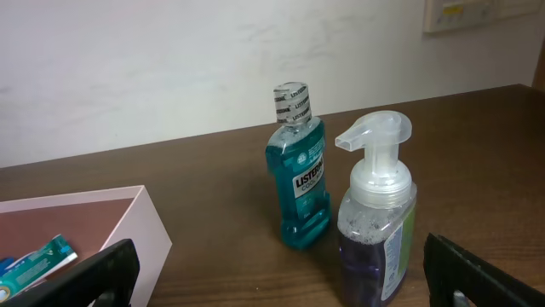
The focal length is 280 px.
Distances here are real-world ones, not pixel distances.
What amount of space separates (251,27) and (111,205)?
400mm

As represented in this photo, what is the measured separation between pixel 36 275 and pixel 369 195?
1.139 feet

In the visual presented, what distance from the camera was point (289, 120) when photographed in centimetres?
24.9

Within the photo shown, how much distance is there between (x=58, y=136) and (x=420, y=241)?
2.421 feet

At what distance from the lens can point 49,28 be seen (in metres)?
0.52

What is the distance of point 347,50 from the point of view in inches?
22.14

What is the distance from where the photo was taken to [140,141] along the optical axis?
641mm

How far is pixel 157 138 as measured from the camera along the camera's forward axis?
63.9cm

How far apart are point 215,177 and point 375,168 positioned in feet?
1.08

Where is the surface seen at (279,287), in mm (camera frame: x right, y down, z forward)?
(10, 133, 271)

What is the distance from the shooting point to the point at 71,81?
0.57 metres

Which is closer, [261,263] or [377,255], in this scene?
[377,255]

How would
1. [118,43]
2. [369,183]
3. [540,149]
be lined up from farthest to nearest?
[118,43]
[540,149]
[369,183]

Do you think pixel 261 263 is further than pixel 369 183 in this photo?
Yes

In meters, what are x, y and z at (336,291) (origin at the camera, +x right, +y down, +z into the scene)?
(0.063, 0.131, 0.259)

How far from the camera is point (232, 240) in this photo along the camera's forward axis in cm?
33.8

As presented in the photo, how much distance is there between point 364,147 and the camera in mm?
180

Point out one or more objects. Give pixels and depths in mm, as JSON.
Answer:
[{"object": "purple pump bottle", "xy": [375, 230], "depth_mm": 188}, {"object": "teal mouthwash bottle", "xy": [298, 171], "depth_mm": 261}]
